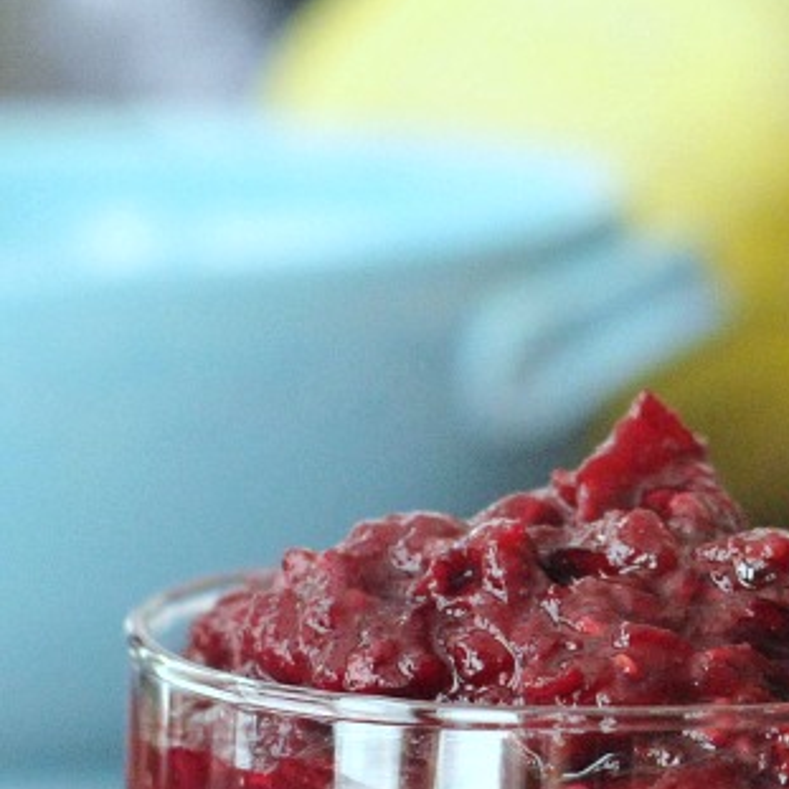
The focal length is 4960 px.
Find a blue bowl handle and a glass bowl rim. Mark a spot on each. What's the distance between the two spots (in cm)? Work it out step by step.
Blue bowl handle: pixel (579, 336), depth: about 74.5 cm
Glass bowl rim: pixel (559, 716), depth: about 47.6 cm
Gap across the image: about 5.1 cm
Depth gap = 74.5 - 47.6 = 26.9 cm
Straight-line distance = sqrt(gap across the image^2 + depth gap^2) = sqrt(5.1^2 + 26.9^2) = 27.4 cm
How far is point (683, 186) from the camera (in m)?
0.917
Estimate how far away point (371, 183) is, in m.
0.808
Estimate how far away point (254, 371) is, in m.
0.707
